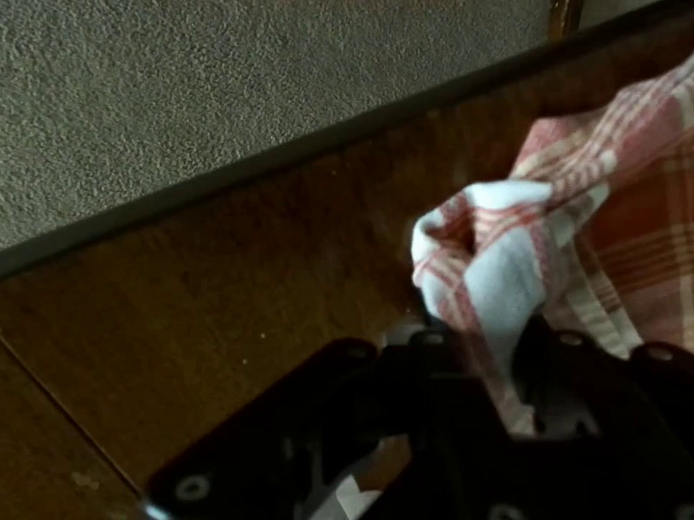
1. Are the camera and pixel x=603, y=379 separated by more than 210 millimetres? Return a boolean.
False
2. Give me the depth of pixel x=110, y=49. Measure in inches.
30.3 inches.
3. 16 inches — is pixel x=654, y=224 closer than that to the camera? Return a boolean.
True
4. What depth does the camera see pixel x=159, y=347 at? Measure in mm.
157 millimetres.
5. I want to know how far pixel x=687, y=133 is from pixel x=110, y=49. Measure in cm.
80.5 centimetres.
